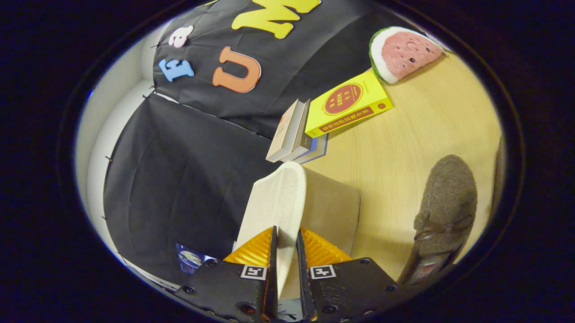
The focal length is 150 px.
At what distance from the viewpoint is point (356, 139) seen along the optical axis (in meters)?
0.339

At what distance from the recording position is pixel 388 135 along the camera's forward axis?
25.3 centimetres

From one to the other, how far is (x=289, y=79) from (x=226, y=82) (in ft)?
1.348

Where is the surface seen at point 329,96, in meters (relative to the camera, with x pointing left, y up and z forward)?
(-0.127, 0.261, 0.426)

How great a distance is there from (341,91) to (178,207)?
4.068 feet

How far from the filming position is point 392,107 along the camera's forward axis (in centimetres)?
26.0

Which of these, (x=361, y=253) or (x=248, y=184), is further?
(x=248, y=184)

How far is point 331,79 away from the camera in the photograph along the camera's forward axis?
568 millimetres

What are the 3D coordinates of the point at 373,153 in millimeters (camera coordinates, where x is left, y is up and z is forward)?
(-174, 26, 275)

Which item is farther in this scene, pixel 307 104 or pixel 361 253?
pixel 307 104

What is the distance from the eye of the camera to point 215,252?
82.5cm

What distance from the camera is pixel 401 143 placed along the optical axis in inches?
8.53

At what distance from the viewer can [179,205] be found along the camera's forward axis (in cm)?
78.3

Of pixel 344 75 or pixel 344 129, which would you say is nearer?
pixel 344 129

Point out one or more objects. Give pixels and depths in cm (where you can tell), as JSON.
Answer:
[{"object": "yellow book", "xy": [348, 105], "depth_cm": 33.6}, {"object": "watermelon-slice plush", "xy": [404, 51]}, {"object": "wooden table", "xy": [417, 130]}]

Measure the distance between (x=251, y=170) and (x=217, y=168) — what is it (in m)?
0.269

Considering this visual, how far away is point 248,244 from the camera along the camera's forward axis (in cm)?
9.7

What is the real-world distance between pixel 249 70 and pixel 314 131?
1.939ft
